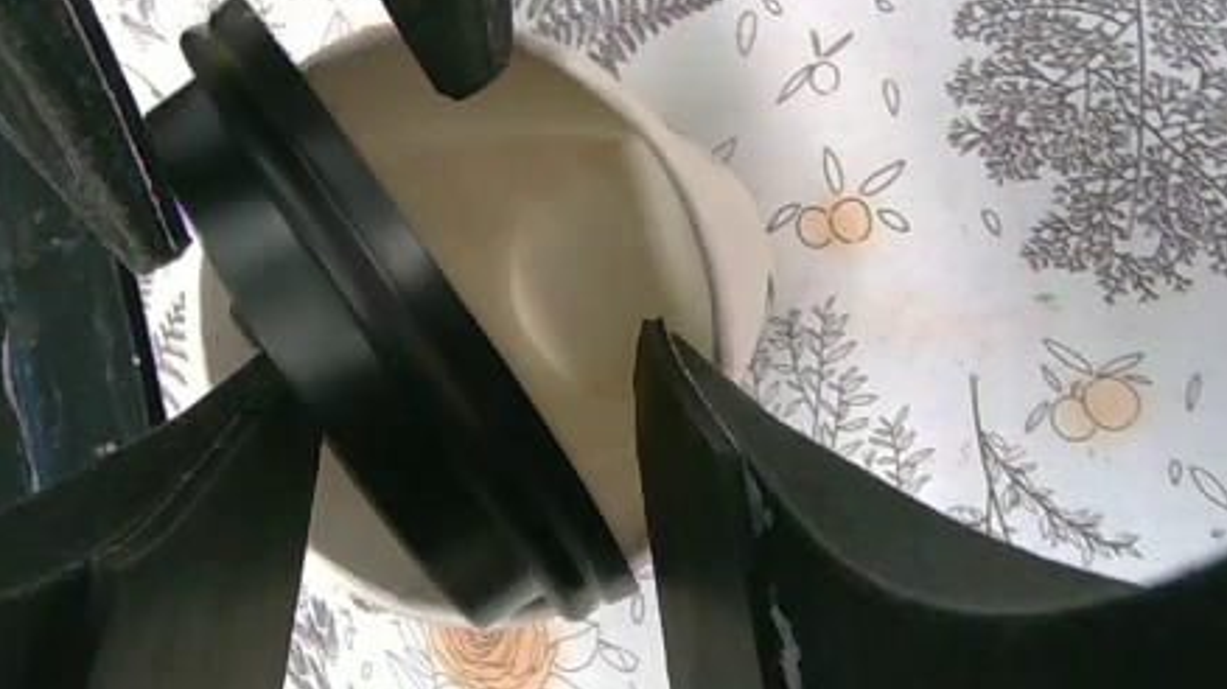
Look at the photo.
The width across the black lid works out to 1.9 centimeters.
Physically, the black lid is about 7.3 centimeters in length.
